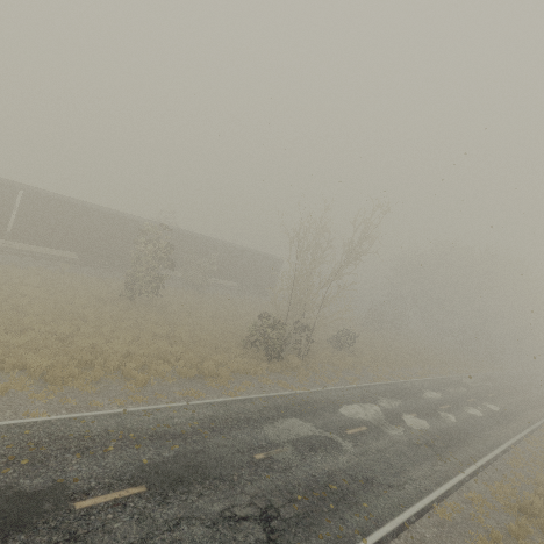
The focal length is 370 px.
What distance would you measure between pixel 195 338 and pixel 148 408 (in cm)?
897

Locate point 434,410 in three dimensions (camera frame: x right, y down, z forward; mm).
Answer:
(9352, 7926, 21507)

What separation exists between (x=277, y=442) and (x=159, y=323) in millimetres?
11922

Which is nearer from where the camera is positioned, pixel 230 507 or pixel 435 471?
pixel 230 507

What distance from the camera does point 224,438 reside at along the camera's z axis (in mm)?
12372

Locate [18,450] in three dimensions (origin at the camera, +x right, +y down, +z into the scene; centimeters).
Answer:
(-594, 416, 940)

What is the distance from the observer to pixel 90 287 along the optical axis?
25.9 m

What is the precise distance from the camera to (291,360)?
22.3 metres

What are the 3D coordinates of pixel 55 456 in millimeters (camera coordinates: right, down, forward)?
(-5149, 4371, 9526)

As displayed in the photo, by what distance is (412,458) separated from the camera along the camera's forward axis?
1491 cm

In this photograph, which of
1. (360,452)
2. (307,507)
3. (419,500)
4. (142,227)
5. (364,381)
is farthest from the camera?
(142,227)

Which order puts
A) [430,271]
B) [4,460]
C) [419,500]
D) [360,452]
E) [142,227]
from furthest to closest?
[430,271], [142,227], [360,452], [419,500], [4,460]

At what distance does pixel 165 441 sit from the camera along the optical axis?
1137 cm

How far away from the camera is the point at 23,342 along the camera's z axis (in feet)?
48.9

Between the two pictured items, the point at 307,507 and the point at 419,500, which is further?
the point at 419,500

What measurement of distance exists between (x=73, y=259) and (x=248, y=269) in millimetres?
16989

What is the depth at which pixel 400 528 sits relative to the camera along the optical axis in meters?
10.8

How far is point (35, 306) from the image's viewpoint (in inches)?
746

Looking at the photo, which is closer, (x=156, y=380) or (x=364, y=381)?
(x=156, y=380)

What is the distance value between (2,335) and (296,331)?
51.3 ft

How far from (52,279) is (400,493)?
22714 millimetres

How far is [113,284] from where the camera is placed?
94.0 ft
